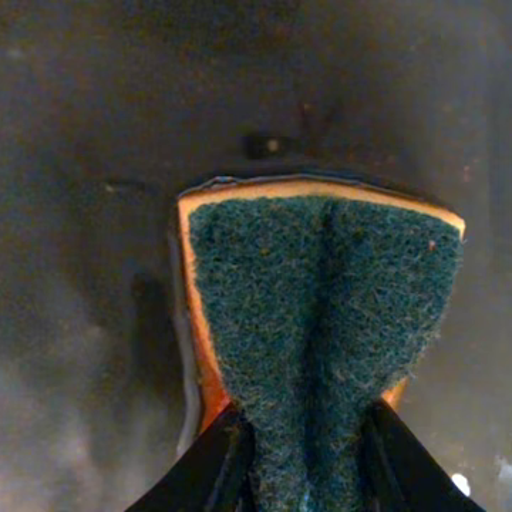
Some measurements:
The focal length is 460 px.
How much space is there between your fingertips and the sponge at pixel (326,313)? approx. 2.5 centimetres
